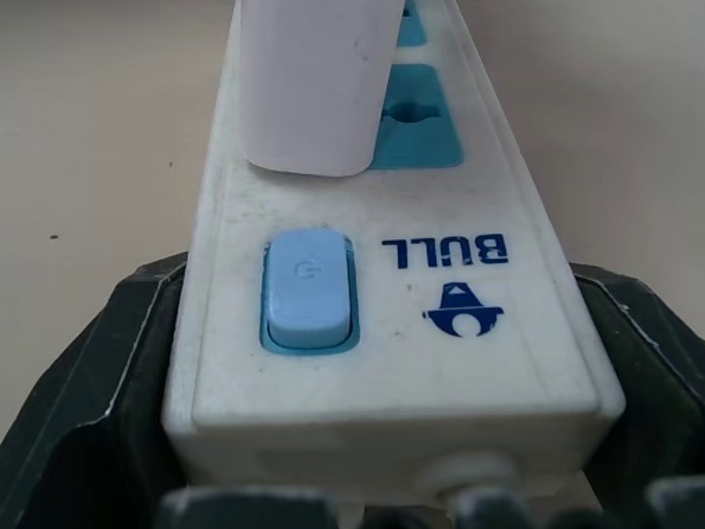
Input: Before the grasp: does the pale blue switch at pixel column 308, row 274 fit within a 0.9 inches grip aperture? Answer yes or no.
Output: Yes.
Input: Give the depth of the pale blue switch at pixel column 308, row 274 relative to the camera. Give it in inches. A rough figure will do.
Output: 3 inches.
